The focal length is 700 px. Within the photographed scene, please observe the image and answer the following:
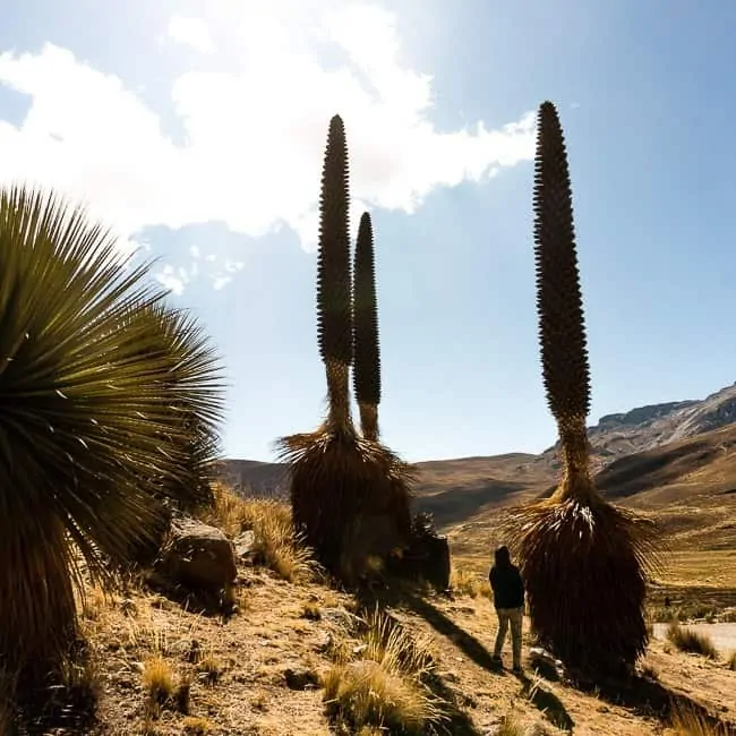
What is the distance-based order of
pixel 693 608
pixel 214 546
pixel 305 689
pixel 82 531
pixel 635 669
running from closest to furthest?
pixel 82 531
pixel 305 689
pixel 214 546
pixel 635 669
pixel 693 608

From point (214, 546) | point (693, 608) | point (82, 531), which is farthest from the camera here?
point (693, 608)

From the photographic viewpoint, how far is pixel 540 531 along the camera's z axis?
10.7 metres

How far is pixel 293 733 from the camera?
5289mm

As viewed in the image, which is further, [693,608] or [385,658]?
[693,608]

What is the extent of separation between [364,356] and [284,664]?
33.4 ft

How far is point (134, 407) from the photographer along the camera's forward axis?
17.3 ft

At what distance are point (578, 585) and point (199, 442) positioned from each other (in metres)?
6.30

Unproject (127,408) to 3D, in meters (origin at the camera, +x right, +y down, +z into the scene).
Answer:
(-1.79, 0.30, 5.21)

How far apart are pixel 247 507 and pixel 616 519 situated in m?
6.84

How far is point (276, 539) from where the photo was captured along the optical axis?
1139 centimetres

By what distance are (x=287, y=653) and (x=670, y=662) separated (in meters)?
8.69

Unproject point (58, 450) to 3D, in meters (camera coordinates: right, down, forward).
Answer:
(-2.06, 0.55, 4.65)

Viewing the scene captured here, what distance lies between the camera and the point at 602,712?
8766mm

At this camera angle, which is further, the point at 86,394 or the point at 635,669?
the point at 635,669

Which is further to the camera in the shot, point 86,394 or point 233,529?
point 233,529

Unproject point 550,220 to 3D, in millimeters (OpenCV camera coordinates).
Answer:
(3146, -2542, 12031)

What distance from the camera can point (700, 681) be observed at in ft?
37.6

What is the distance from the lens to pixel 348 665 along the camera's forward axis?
6.75 m

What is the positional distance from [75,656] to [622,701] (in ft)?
24.0

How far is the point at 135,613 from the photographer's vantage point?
21.6 feet

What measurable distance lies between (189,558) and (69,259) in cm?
404

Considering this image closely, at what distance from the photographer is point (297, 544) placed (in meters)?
12.2
